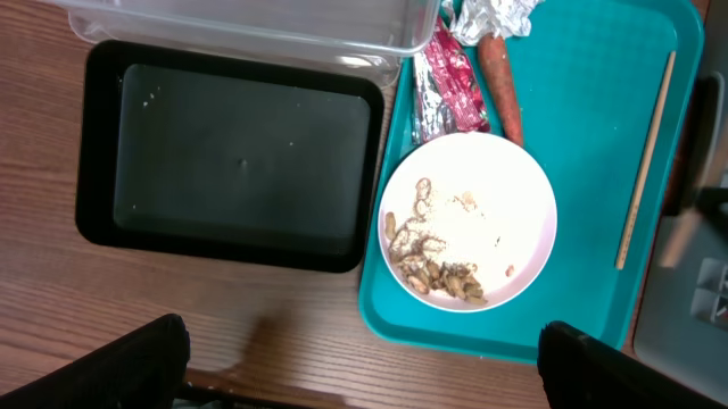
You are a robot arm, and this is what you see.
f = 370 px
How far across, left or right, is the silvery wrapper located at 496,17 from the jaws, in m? right 0.125 meters
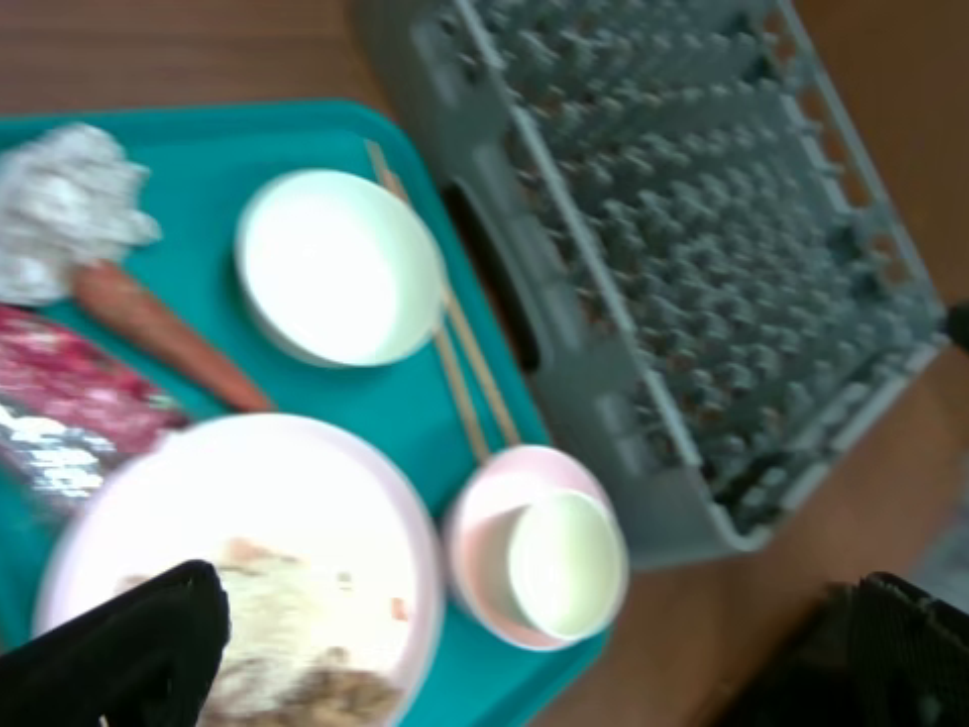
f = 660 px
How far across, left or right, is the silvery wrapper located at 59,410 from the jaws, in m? left 0.215 meters
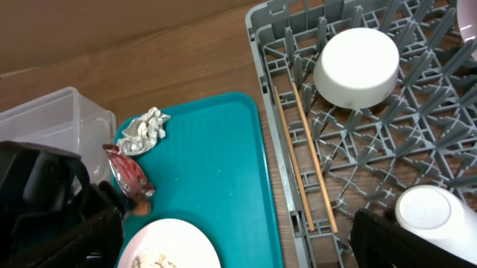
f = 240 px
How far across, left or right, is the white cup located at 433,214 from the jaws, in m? right 0.190 meters
